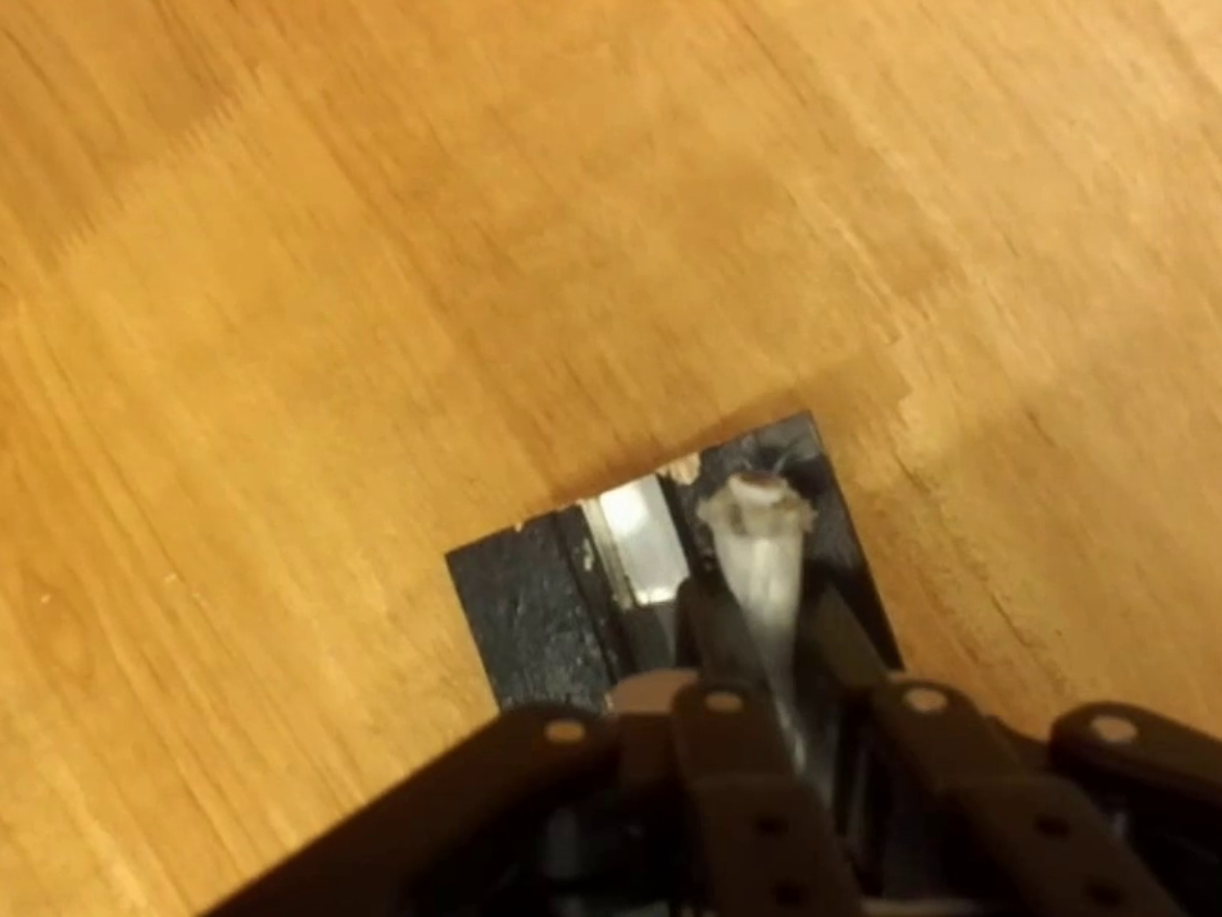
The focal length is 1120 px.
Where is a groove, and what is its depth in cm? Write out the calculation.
Location: (646, 544)
Endpoints: (618, 488), (658, 602)
Size in pixels = √((658 − 618)² + (602 − 488)²) = 121 px
Actual size ≈ 2.1 cm
Depth = focal length × actual size ÷ size in pixels = 1120 × 2.1 ÷ 121 = 19.4 cm
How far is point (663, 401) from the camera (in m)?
0.244
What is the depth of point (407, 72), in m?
0.253
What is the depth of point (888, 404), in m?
0.233
